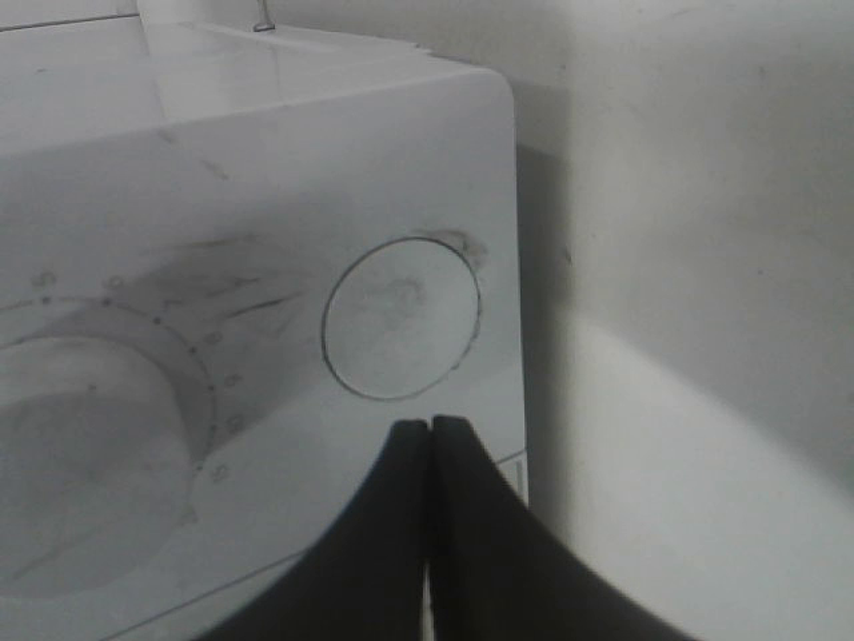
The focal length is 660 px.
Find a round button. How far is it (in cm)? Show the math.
Location: (400, 318)
Endpoints: (333, 370), (470, 267)
Apparent span = sqrt((470 - 333)**2 + (370 - 267)**2) = 171 px
True span ~ 3.5 cm
Depth = focal length * true span / apparent span = 660 * 3.5 / 171 = 13.5 cm
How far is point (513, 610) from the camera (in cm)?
6.3
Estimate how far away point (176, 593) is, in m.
0.13
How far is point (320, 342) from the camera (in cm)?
12.8
